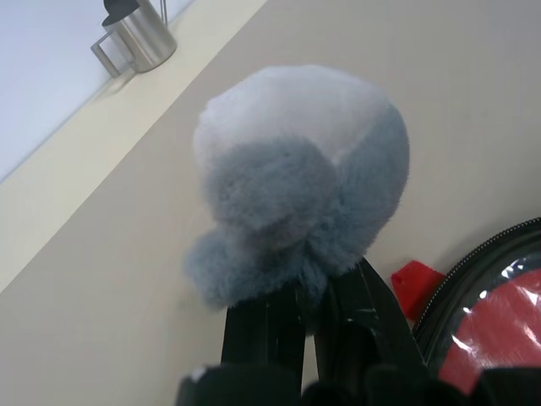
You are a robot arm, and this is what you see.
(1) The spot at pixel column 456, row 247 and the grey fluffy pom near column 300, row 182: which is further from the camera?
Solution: the spot at pixel column 456, row 247
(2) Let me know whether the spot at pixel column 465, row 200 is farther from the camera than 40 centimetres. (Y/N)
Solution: N
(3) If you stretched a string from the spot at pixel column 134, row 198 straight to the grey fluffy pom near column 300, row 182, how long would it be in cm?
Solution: roughly 28.9 centimetres
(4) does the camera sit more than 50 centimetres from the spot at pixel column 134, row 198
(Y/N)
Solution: N
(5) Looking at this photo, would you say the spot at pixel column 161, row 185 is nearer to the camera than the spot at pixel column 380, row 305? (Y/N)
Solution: N
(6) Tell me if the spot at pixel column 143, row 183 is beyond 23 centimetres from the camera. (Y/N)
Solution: Y
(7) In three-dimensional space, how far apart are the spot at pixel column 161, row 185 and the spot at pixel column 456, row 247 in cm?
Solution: roughly 24.5 centimetres
